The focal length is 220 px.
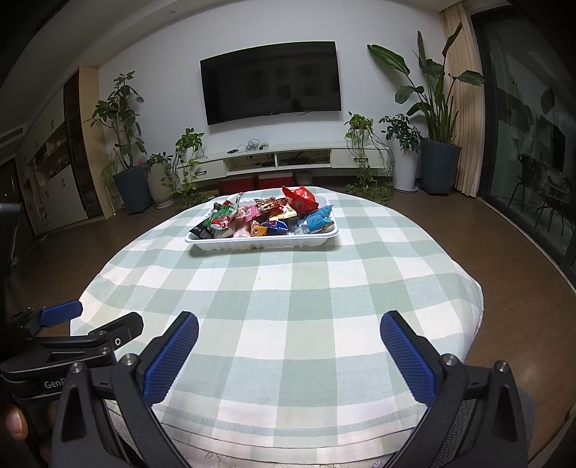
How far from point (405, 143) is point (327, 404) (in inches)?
82.16

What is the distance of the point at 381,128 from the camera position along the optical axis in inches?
72.08

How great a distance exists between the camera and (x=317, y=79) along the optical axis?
64.38 inches

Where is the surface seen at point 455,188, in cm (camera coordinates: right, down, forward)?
(193.1, -71.5, 193.7)

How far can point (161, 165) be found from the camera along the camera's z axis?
73.04 inches

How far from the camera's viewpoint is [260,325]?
0.238 metres

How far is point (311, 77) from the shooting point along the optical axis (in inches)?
64.14

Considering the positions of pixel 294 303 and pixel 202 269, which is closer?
pixel 294 303

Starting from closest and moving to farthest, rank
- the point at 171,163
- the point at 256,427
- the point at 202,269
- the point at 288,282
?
the point at 256,427
the point at 288,282
the point at 202,269
the point at 171,163

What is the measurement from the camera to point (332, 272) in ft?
0.997

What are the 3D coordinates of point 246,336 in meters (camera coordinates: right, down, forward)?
(-0.046, 0.095, 0.225)

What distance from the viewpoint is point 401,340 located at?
81 millimetres

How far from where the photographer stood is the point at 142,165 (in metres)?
1.830

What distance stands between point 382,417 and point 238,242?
1.040 feet

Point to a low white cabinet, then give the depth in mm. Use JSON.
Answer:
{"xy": [288, 160], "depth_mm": 2016}

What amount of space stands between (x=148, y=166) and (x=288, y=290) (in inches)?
90.05

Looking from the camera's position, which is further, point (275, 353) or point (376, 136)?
point (376, 136)

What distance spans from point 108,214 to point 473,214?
4.211 m

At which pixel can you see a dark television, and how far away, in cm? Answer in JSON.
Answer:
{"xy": [270, 83], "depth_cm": 167.3}
